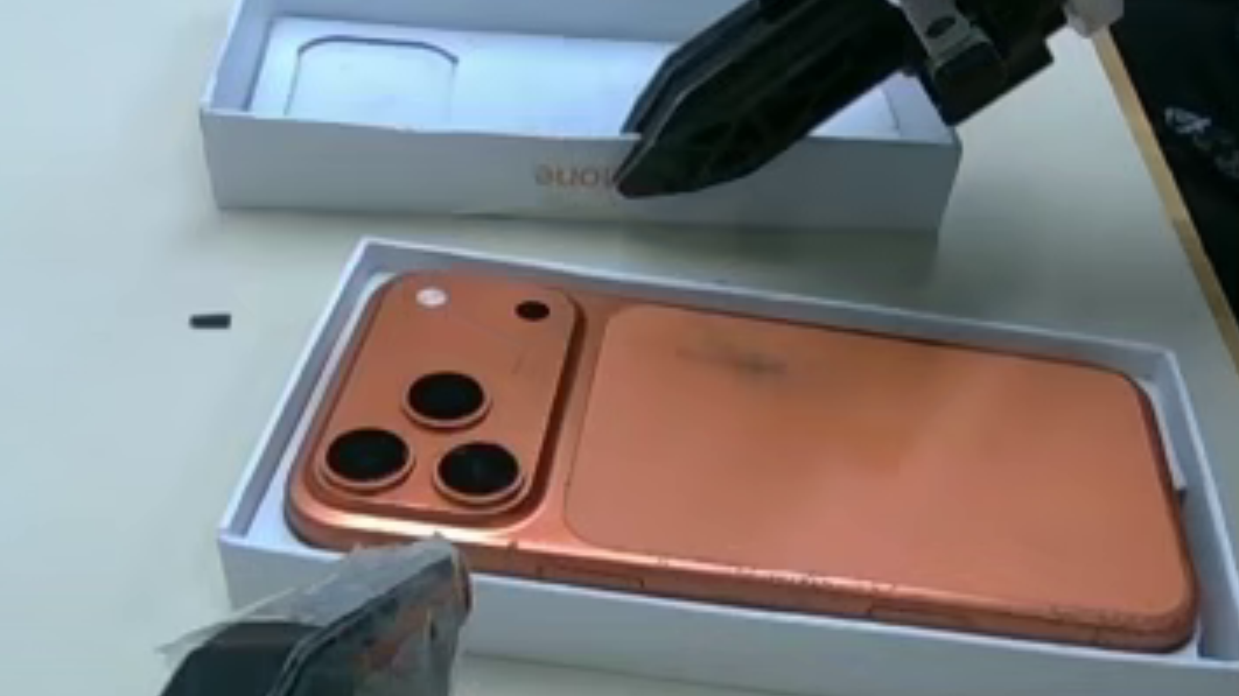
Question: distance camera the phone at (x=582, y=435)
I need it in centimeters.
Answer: ~25.7 centimeters

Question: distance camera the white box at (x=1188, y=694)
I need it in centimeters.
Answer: ~23.4 centimeters

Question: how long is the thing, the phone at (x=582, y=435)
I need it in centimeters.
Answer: ~16.4 centimeters

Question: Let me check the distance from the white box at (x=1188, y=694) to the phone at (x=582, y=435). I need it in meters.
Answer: ~0.117 meters

